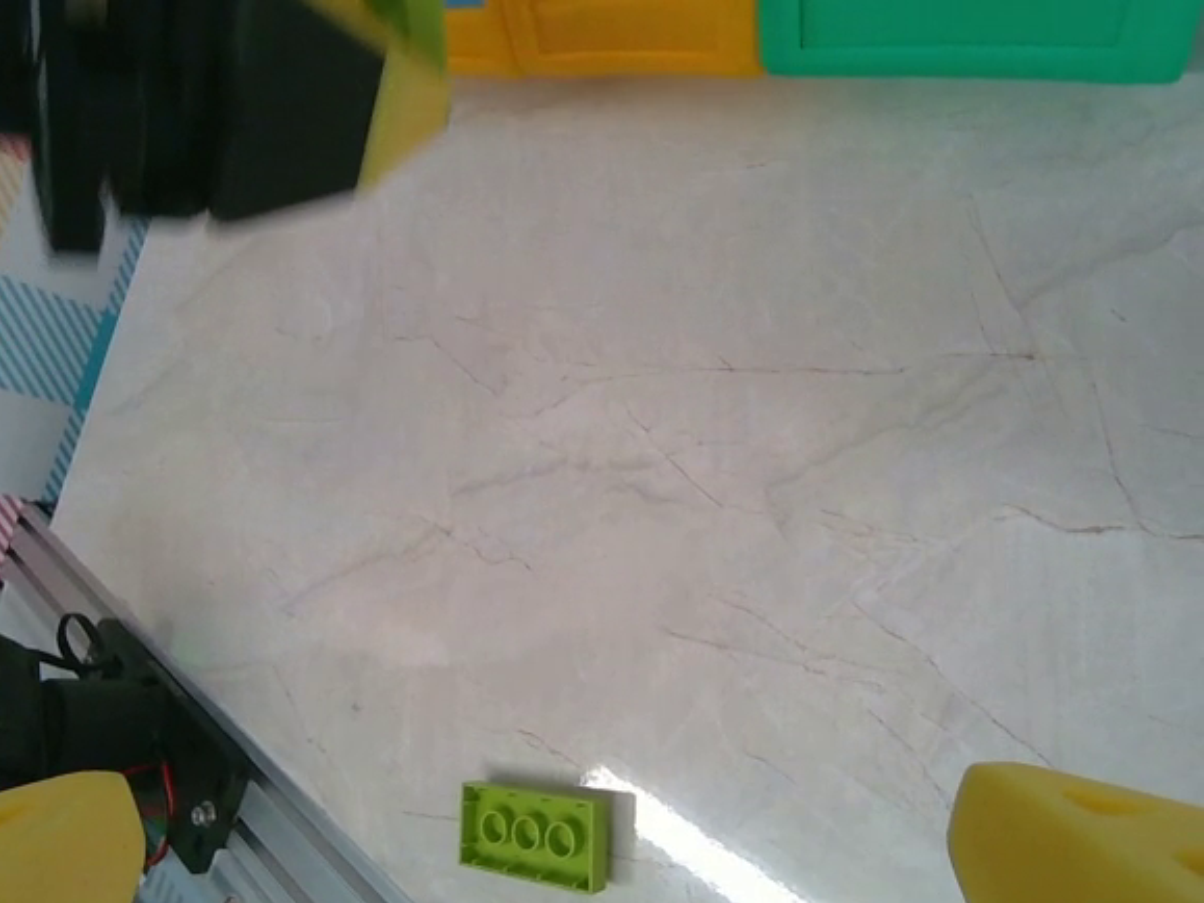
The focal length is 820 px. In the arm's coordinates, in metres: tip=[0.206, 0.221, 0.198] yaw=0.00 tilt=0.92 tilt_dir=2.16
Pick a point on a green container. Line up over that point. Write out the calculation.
Green container: pixel (1040, 40)
Going straight down, the gripper lands at: (922, 754)
Offset right in the image ≈ 0.063 m
Offset up in the image ≈ 0.188 m
Image right, in the arm's axes = (cos(yaw), sin(yaw)) = (cos(0.00), sin(0.00)) = (1.000, 0.000)
Image up, in the arm's axes = (-sin(yaw), cos(yaw)) = (0.000, 1.000)
Move = offset right × image right + offset up × image up = 0.063 × (1.000, 0.000) + 0.188 × (0.000, 1.000) = (0.063, 0.188) m
Goal = tip + move = (0.206, 0.221) + (0.063, 0.188) = (0.269, 0.409) m
Length of the move = √(0.063² + 0.188²) = 0.198 m
Already lined up (within 0.02 m)? 0.198 ≥ 0.02, so no
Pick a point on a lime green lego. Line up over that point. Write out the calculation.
Lime green lego: pixel (541, 837)
Going straight down, the gripper lands at: (922, 754)
Offset right in the image ≈ -0.135 m
Offset up in the image ≈ -0.030 m
Image right, in the arm's axes = (cos(yaw), sin(yaw)) = (cos(0.00), sin(0.00)) = (1.000, 0.000)
Image up, in the arm's axes = (-sin(yaw), cos(yaw)) = (0.000, 1.000)
Move = offset right × image right + offset up × image up = -0.135 × (1.000, 0.000) + (-0.030) × (0.000, 1.000) = (-0.135, -0.030) m
Goal = tip + move = (0.206, 0.221) + (-0.135, -0.030) = (0.071, 0.191) m
Length of the move = √((-0.135)² + (-0.030)²) = 0.138 m
Already lined up (within 0.02 m)? 0.138 ≥ 0.02, so no
